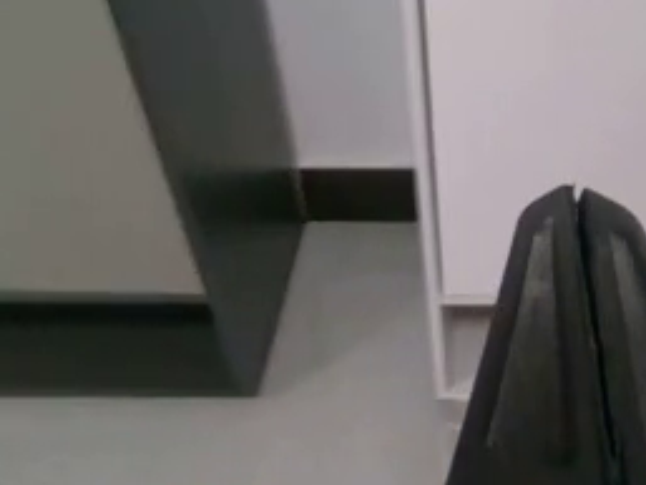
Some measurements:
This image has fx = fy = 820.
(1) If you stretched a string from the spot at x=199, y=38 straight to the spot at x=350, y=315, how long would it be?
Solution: My estimate is 12.3 inches.
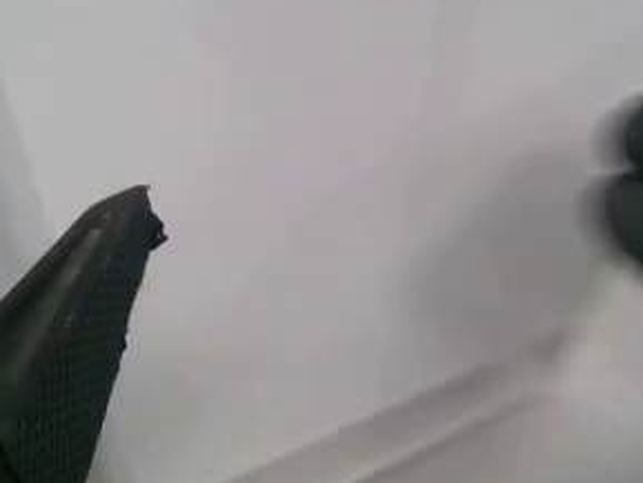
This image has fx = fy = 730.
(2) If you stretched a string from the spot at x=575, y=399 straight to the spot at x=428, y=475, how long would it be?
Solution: My estimate is 8.4 inches.
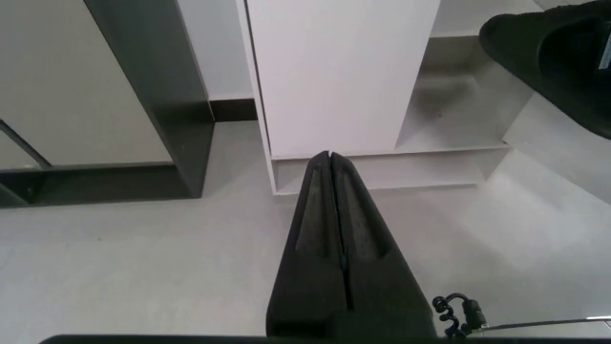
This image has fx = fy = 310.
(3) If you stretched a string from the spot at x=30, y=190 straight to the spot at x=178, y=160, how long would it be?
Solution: My estimate is 14.4 inches.
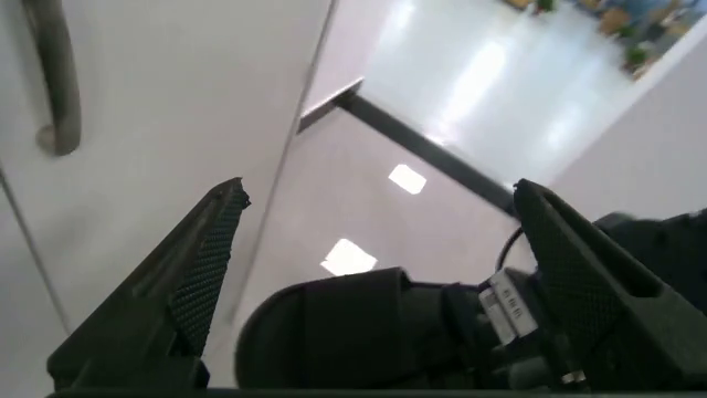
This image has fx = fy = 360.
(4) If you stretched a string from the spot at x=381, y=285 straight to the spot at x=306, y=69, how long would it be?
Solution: My estimate is 8.5 inches.
